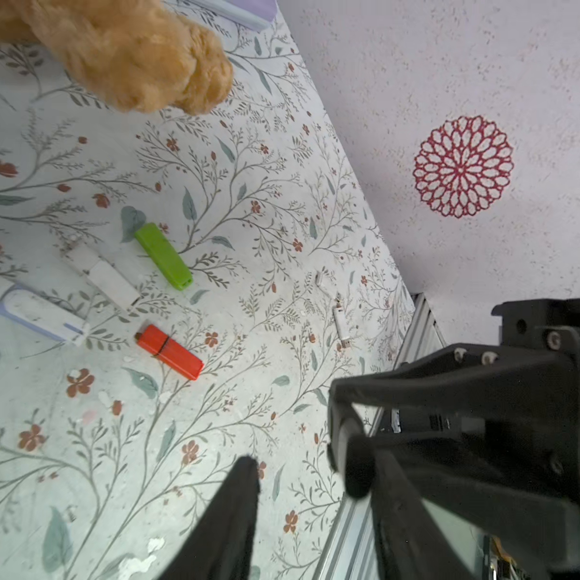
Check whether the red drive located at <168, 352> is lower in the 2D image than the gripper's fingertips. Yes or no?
No.

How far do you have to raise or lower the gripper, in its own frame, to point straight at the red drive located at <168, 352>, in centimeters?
Down: 7.7 cm.

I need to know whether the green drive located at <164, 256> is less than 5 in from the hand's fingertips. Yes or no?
No.

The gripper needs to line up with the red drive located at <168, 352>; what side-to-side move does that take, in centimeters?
Left: 12.6 cm.

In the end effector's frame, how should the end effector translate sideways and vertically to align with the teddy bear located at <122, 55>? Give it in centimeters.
Left: 11.6 cm and up: 11.6 cm.

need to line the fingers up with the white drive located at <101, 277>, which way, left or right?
Left.

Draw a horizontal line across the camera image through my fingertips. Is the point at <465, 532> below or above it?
Below.

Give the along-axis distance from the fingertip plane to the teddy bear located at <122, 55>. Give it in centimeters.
16.4 cm.

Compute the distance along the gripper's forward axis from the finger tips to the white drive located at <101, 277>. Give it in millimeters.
160 mm.

